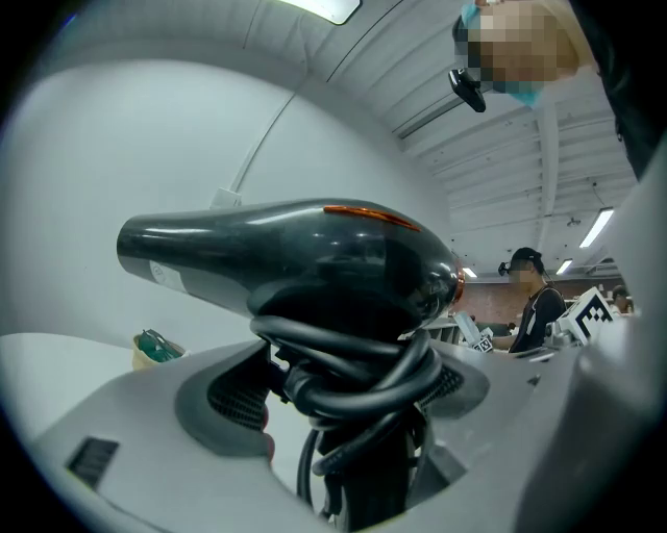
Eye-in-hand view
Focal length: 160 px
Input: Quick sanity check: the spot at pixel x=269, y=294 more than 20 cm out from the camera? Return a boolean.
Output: False
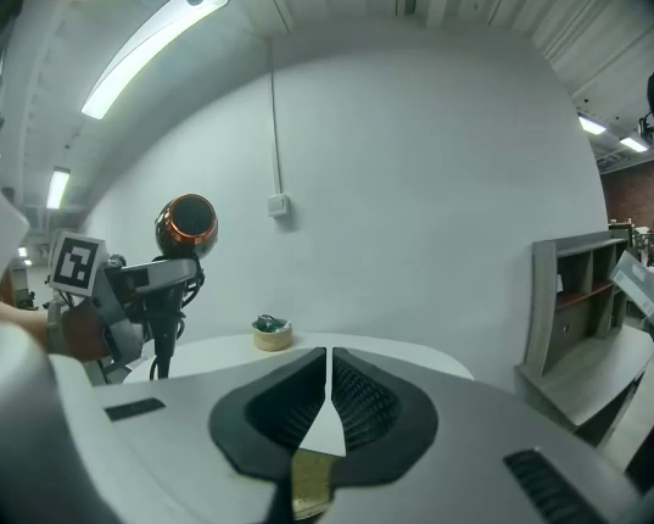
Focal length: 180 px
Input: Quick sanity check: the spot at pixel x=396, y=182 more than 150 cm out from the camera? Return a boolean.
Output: False
